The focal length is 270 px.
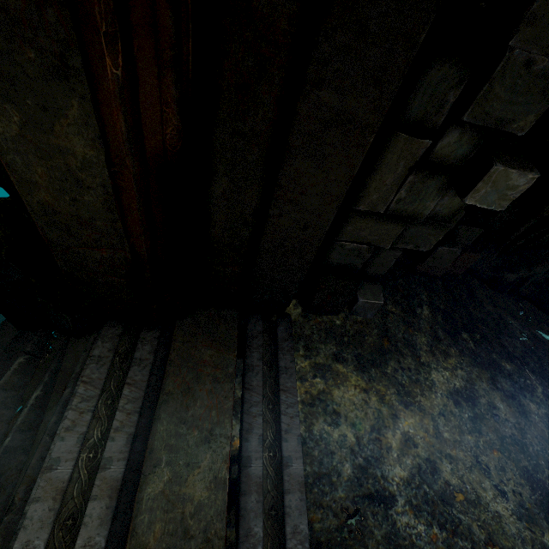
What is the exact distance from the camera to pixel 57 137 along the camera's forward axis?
131 cm

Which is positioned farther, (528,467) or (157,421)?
(528,467)

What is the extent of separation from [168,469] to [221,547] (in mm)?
583

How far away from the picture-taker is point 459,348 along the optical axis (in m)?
3.45

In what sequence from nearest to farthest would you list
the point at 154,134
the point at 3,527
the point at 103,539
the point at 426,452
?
the point at 154,134 → the point at 103,539 → the point at 3,527 → the point at 426,452

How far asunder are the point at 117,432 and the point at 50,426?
718mm

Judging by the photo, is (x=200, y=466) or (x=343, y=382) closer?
(x=200, y=466)

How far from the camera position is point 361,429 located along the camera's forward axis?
8.23ft

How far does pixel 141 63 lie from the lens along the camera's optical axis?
1.21 meters

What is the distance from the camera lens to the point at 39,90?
116 cm

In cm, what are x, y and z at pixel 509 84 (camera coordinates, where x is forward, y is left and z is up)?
(154, -132, 107)

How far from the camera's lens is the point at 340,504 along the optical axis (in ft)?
6.93

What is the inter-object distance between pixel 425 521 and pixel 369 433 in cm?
68

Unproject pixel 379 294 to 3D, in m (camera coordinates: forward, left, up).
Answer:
(3.03, -1.16, -0.22)

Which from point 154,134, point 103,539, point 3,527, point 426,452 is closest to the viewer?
point 154,134

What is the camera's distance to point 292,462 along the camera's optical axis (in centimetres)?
215

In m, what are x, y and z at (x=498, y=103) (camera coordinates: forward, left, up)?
(1.61, -1.32, 1.01)

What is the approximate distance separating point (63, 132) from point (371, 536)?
319 centimetres

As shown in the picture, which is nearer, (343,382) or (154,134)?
(154,134)

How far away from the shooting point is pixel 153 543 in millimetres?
1702

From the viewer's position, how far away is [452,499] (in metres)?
2.29

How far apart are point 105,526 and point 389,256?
3.11 m

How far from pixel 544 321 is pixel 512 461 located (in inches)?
113
